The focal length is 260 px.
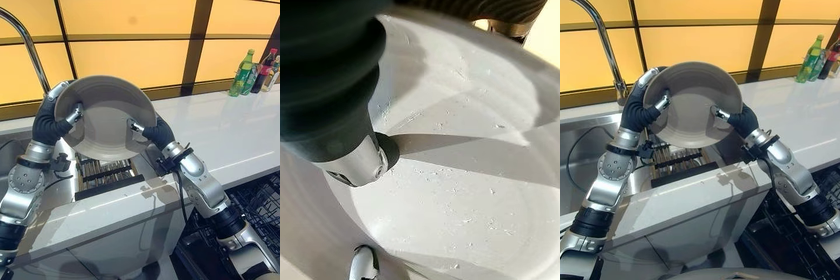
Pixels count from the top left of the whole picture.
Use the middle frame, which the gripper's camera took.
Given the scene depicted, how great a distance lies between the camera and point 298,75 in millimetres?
70

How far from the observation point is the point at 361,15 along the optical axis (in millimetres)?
70

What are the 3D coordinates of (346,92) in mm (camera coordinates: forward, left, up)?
(86, 24, 15)

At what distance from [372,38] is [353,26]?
10mm

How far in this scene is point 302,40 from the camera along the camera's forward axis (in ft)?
0.209

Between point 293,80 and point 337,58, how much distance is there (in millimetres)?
13

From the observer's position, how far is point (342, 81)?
7.9cm

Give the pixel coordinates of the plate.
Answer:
(507,206)

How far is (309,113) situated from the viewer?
0.082m

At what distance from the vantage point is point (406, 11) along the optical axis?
0.265 ft

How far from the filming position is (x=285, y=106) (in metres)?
0.076

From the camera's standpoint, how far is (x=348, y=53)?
0.247 ft

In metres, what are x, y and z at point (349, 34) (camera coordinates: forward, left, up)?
(0.072, 0.018, 0.027)
